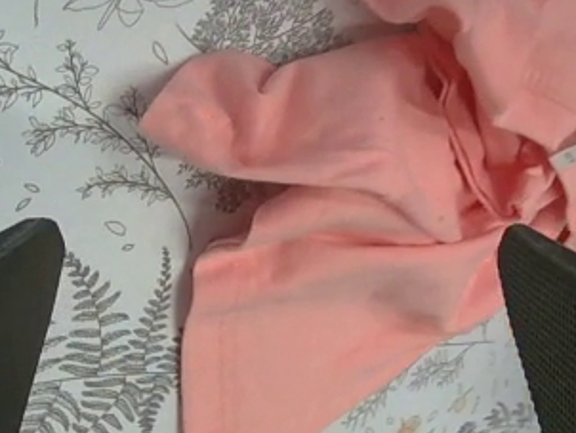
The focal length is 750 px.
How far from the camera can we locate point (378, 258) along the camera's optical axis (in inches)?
11.48

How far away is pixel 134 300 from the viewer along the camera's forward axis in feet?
0.861

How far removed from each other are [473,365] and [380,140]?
227 mm

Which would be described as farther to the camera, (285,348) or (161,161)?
(285,348)

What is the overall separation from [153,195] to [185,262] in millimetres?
32

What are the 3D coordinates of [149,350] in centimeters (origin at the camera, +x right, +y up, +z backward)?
(-5.0, -4.7, -27.4)

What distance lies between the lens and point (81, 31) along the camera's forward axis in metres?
0.217

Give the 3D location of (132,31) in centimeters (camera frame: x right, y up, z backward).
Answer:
(-4.8, 5.7, -22.8)

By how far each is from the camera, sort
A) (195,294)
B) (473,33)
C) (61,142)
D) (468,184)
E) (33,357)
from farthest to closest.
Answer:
(468,184) > (195,294) > (473,33) > (61,142) > (33,357)

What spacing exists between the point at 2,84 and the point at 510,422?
40.2cm

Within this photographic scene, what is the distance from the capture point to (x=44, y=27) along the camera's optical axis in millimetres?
209

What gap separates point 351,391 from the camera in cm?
36.2

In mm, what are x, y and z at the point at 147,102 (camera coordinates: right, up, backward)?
(-45, 37, -240)

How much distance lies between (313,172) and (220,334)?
0.281 feet

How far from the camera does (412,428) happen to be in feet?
1.359

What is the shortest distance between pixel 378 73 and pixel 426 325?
0.135 metres

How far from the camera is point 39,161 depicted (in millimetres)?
221

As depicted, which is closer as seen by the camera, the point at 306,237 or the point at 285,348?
the point at 306,237

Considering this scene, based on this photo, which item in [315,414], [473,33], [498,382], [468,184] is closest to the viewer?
[473,33]

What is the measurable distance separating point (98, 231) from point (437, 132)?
0.454ft

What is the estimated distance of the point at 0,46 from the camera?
0.202 m

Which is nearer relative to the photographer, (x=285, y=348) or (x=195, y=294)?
(x=195, y=294)

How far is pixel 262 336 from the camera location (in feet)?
1.017
